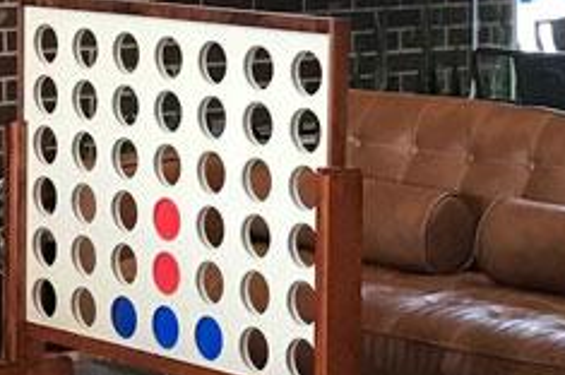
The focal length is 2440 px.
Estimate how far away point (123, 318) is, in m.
4.707
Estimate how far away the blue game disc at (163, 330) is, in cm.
459.0
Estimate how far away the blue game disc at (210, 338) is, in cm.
447.3
